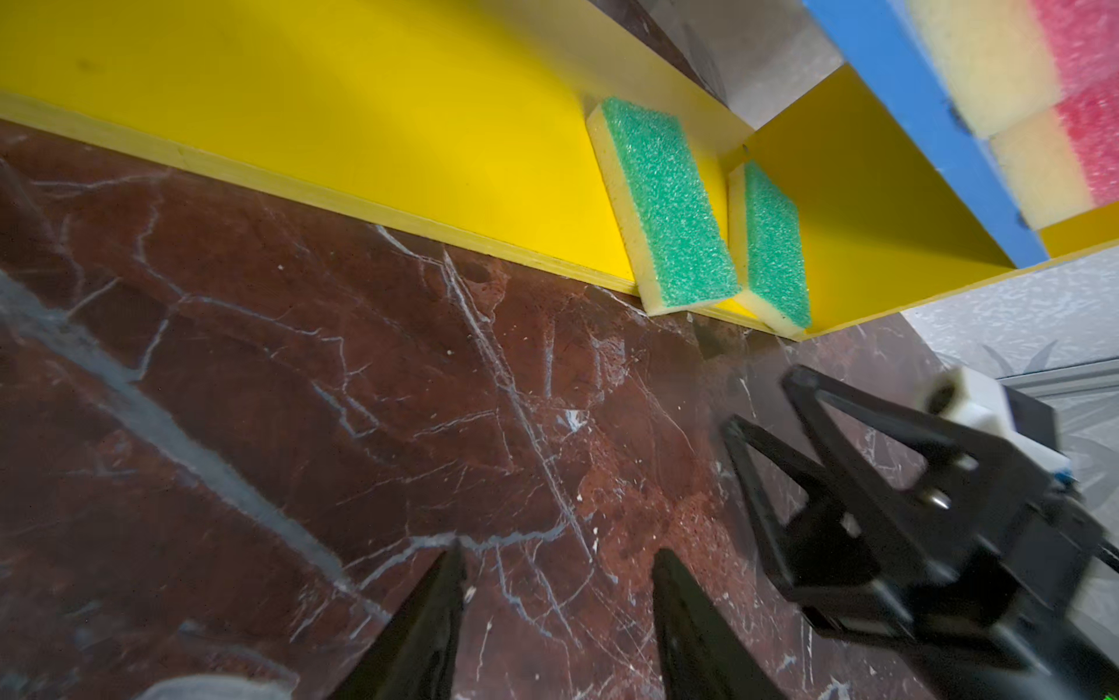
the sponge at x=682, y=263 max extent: 0.121 meters.
